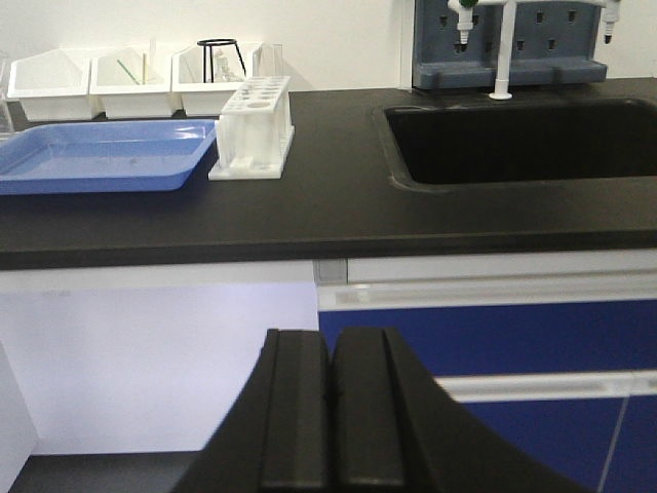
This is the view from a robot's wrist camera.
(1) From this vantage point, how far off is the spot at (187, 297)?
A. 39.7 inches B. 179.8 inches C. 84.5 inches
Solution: A
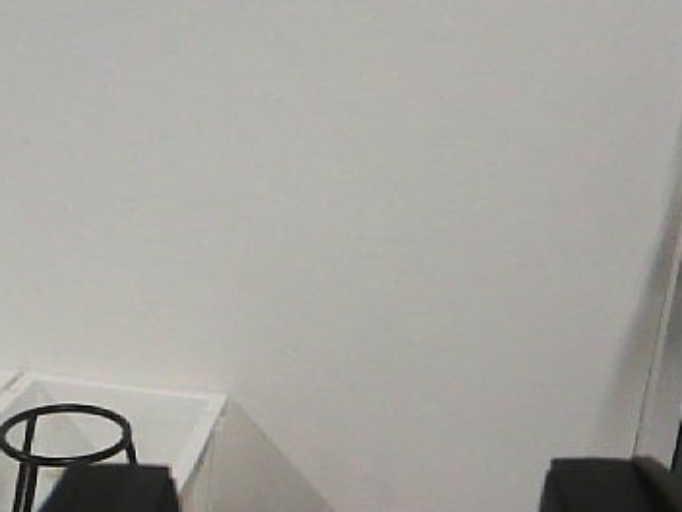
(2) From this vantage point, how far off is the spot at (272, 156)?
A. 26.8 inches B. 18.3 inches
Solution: A
